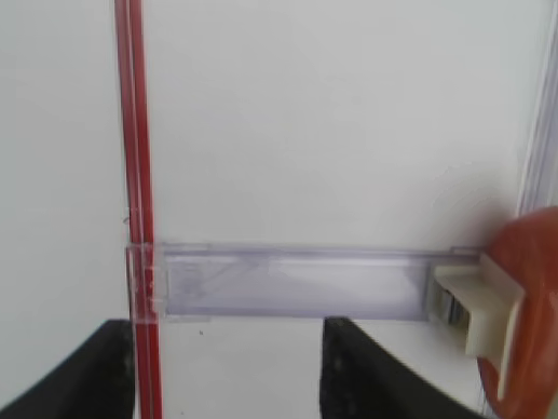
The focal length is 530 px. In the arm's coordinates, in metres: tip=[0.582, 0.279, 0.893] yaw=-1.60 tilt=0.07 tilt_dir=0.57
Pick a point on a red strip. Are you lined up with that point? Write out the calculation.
Red strip: pixel (140, 227)
Spot straight below the gripper: (234, 215)
Offset right in the picture: about -0.042 m
Offset up in the picture: about -0.007 m
Picture right, in the arm's axes = (cos(yaw), sin(yaw)) = (cos(-1.60), sin(-1.60)) = (-0.029, -1.000)
Picture up, in the arm's axes = (-sin(yaw), cos(yaw)) = (1.000, -0.029)
Move = offset right * picture right + offset up * picture up = -0.042 * (-0.029, -1.000) + (-0.007) * (1.000, -0.029) = (-0.006, 0.042) m
Goal = tip + move = (0.582, 0.279) + (-0.006, 0.042) = (0.576, 0.321) m
Length of the move = sqrt((-0.006)^2 + 0.042^2) = 0.042 m
Lined up (within 0.02 m)? 0.042 >= 0.02, so no
